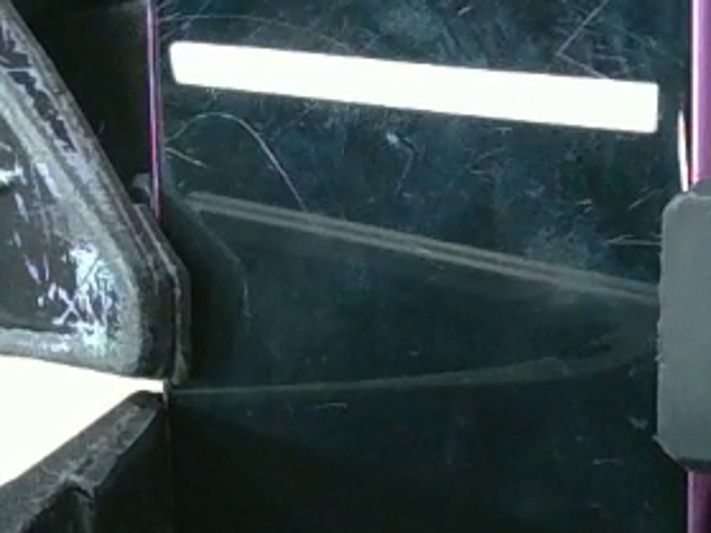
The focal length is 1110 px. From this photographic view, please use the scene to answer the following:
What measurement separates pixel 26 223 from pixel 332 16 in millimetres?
54

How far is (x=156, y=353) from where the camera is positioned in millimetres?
131

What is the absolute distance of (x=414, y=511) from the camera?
117 mm

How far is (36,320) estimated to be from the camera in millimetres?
147

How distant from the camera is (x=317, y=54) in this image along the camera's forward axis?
12.1 centimetres

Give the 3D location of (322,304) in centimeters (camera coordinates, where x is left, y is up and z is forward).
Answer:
(0.3, -0.4, 12.2)

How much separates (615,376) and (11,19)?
0.093m

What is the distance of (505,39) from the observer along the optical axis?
109mm

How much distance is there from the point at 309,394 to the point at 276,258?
1.6 cm

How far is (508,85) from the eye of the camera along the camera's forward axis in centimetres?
10.9

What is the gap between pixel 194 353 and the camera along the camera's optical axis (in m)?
0.134

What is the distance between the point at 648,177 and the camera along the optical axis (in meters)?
0.103

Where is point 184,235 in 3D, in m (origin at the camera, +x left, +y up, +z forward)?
(0.020, 0.004, 0.134)

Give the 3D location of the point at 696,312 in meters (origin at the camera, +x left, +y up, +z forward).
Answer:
(-0.031, -0.004, 0.098)

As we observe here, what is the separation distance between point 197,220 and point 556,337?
0.048 meters

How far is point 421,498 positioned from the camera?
0.116m
